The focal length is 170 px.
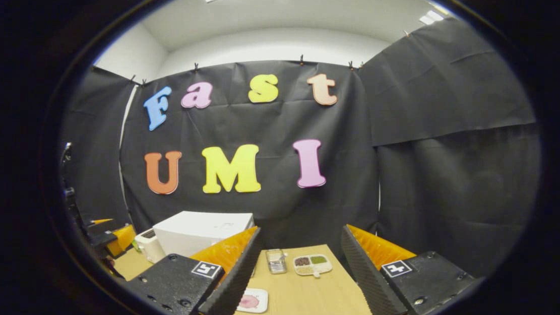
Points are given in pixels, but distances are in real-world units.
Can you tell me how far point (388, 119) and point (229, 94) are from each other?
99.0 cm

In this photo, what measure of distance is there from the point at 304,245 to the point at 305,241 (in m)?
0.029

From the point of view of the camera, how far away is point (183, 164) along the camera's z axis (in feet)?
2.843

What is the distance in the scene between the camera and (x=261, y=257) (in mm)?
652

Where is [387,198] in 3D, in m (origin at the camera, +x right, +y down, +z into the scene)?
(0.640, 0.276, 0.790)

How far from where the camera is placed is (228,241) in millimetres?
113

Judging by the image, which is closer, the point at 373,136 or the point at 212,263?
the point at 212,263

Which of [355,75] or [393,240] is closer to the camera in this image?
[393,240]

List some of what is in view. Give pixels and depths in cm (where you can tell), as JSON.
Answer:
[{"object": "white divided tray", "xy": [313, 265], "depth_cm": 53.4}, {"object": "plate", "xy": [253, 301]}, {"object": "toaster", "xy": [146, 244]}, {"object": "microwave oven", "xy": [201, 233], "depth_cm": 49.0}, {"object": "small ribbed clear container", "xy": [275, 261]}]

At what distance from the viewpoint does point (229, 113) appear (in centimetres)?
93.5

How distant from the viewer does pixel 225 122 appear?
3.040 feet

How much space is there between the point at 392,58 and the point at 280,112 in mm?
834

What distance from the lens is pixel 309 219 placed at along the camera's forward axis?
861 millimetres

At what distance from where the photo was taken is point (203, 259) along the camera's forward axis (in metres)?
0.081

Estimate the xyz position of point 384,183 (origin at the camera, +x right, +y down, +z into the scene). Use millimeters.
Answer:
(633, 174, 824)

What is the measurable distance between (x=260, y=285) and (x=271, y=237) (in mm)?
405

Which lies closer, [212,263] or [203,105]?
[212,263]

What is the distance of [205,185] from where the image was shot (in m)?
0.863
